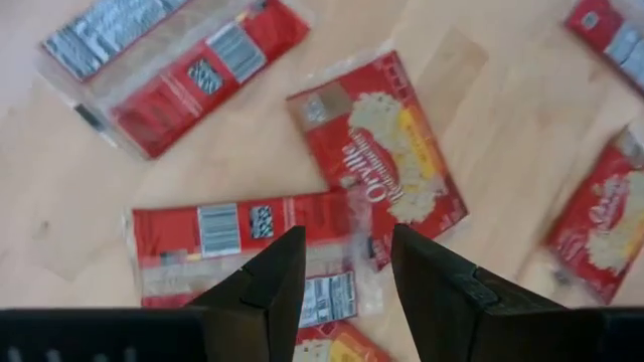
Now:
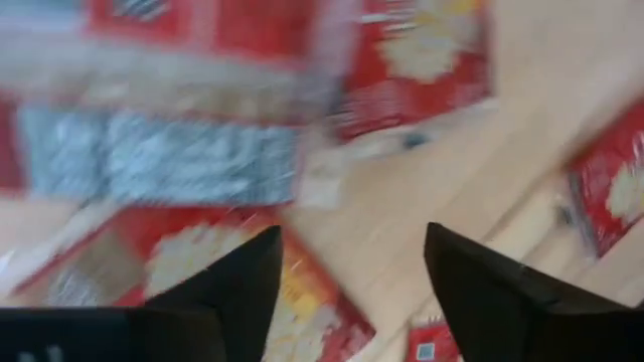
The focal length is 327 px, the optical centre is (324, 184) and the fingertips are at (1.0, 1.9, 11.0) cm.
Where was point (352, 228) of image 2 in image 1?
[398, 323]
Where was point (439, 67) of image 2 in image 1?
[427, 210]
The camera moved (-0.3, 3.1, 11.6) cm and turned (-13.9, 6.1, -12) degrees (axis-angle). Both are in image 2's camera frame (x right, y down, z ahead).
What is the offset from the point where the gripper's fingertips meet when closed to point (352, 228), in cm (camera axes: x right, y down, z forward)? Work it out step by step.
In image 1: (398, 323)
Lens distortion: small, but the shift is too small to rely on once the turn is undone
Depth by eye ≈ 19.4 cm
Right of the camera = (x - centre x) × depth / focal length = (352 - 324) × 19.4 / 327 = 1.7 cm
Down from the camera = (y - centre y) × depth / focal length = (228 - 184) × 19.4 / 327 = 2.6 cm
Offset = (right, down, depth) - fingertips = (1.7, 2.6, 19.4) - (1.0, 1.9, 11.0) = (0.7, 0.7, 8.4) cm
Between the fingers? no
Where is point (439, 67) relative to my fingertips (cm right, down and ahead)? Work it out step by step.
In image 1: (427, 210)
Lens distortion: small
Without the rotation = (427, 210) rotated by (13.9, -6.1, 12) degrees = (391, 148)
Parallax in y = 148 - 67 = 81 px
Pixels from centre = 148 - 184 = -36 px
Depth = (focal length × move down - pixels from centre × move ahead) / parallax = (327 × 3.1 - (-36) × 11.6) / 81 = (1013.7 - (-417.6)) / 81 = 1431.3 / 81 = 17.7 cm
Right of the camera = (x - centre x) × depth / focal length = (439 - 324) × 17.7 / 327 = 6.2 cm
Down from the camera = (y - centre y) × depth / focal length = (67 - 184) × 17.7 / 327 = -6.3 cm
Offset = (right, down, depth) - fingertips = (6.2, -6.3, 17.7) - (1.0, 1.9, 11.0) = (5.2, -8.2, 6.7) cm
Between the fingers? no
